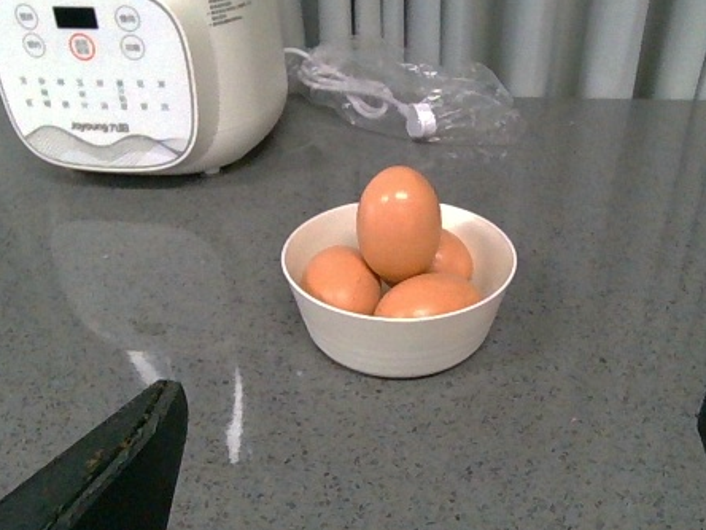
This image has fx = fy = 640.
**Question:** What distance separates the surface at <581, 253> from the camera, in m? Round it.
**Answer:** 0.41m

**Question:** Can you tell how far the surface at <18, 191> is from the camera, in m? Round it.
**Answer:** 0.51m

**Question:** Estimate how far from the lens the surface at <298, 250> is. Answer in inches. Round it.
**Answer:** 13in

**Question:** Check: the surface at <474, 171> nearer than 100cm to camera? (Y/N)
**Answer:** Y

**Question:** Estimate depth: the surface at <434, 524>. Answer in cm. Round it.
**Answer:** 24cm

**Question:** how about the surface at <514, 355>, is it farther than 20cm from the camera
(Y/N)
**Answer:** Y

